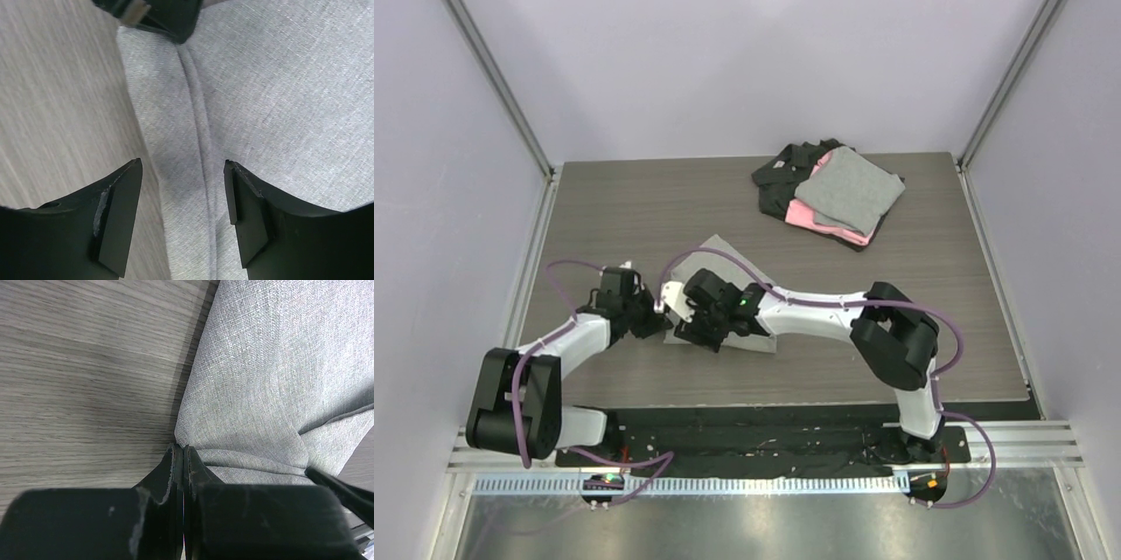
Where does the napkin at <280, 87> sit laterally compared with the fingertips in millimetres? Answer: right: 77 millimetres
